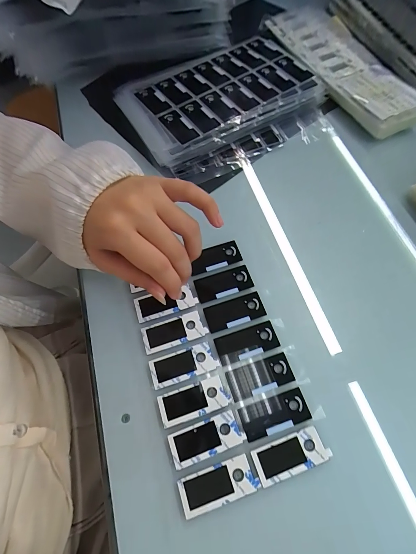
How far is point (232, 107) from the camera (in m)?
0.382
